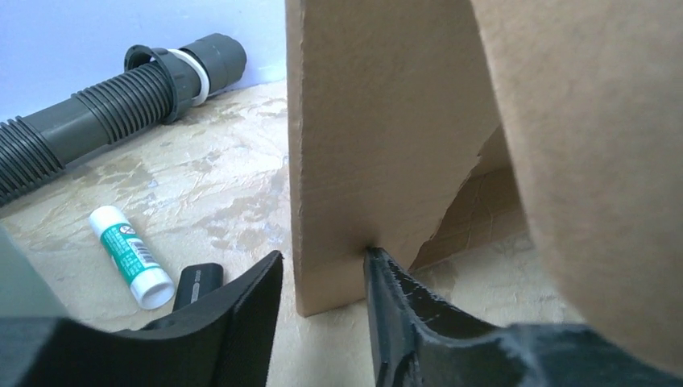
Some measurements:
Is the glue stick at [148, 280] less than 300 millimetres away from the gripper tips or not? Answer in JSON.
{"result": true}
